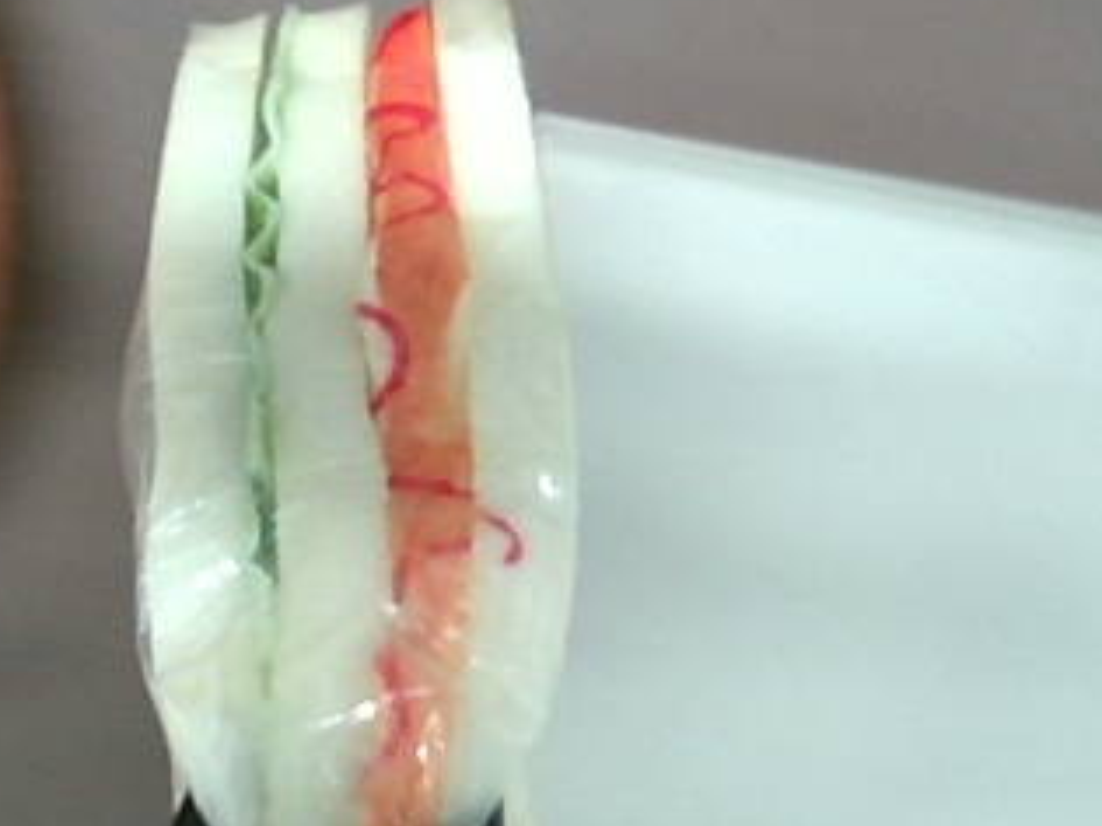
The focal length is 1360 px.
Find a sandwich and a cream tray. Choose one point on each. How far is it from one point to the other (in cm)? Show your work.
Sandwich: pixel (358, 540), depth ~ 12.8 cm
Cream tray: pixel (1079, 614), depth ~ 40.2 cm
Offset across the image ~ 20.2 cm
Depth offset = 40.2 - 12.8 = 27.4 cm
Straight-line distance = sqrt(offset across the image**2 + depth offset**2) = sqrt(20.2**2 + 27.4**2) = 34.0 cm
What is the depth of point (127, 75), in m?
0.354
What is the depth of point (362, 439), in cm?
13.1
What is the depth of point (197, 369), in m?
0.135
